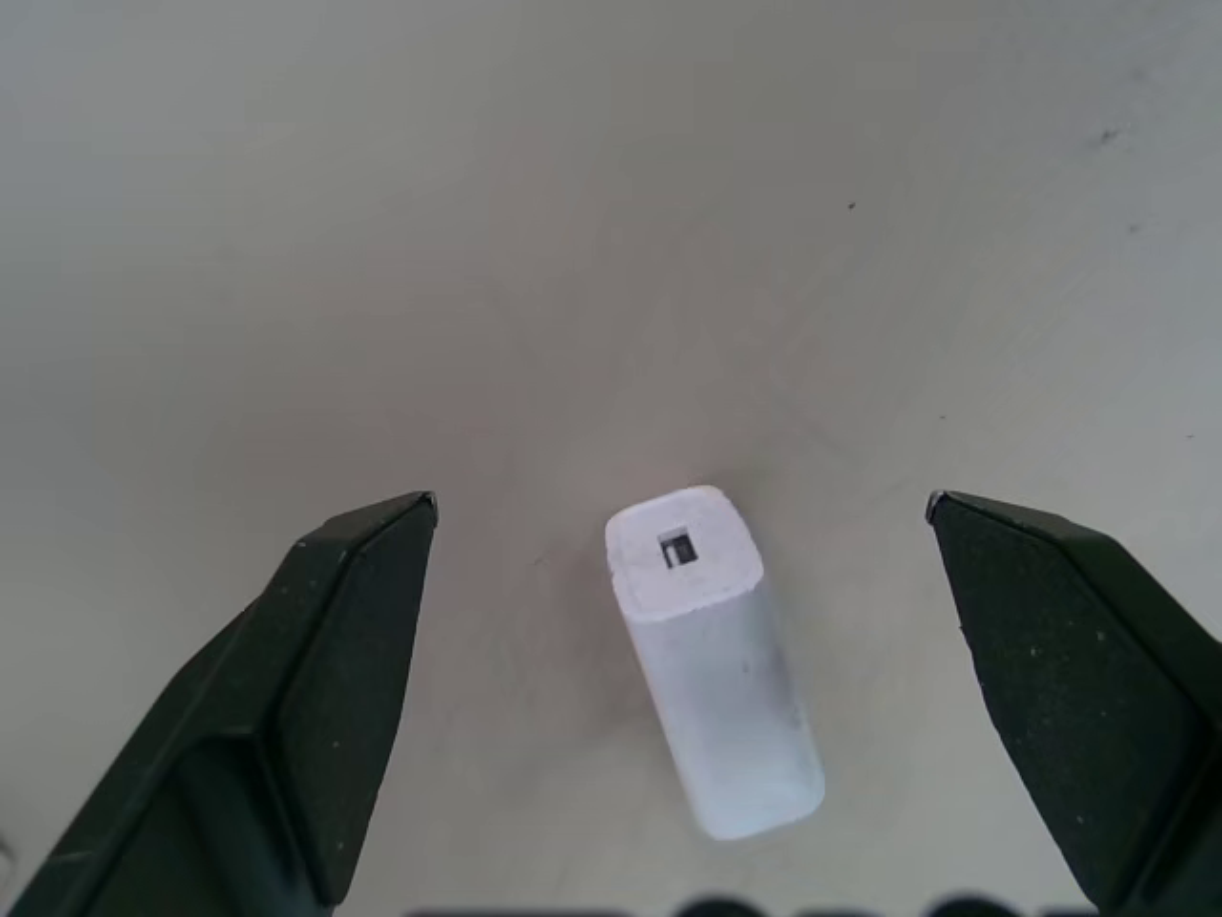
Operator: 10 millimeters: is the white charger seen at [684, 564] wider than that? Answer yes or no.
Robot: yes
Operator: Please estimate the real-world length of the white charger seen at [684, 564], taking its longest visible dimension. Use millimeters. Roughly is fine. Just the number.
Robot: 60
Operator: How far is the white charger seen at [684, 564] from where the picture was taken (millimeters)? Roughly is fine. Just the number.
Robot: 122
